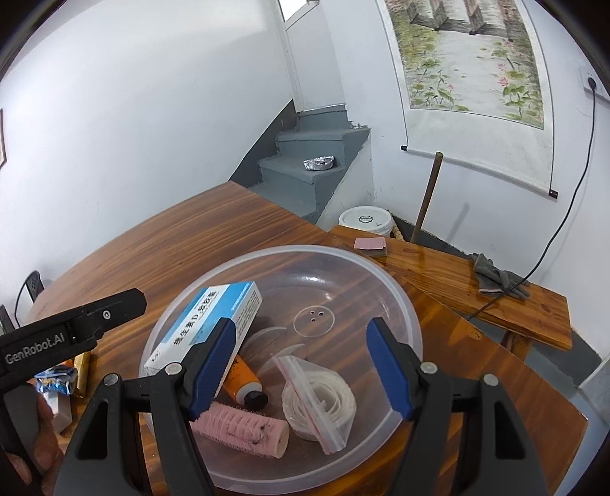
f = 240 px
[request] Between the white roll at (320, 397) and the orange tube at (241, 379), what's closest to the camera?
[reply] The white roll.
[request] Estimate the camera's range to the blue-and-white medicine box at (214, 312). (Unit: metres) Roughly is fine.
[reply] 0.18 metres.
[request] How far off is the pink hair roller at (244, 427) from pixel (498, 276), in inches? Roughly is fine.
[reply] 28 inches.
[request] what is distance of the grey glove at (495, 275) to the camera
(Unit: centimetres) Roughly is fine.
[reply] 51 centimetres.
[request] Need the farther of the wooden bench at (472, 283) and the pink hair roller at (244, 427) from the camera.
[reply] The wooden bench.
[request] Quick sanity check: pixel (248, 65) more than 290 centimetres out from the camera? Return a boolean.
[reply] False
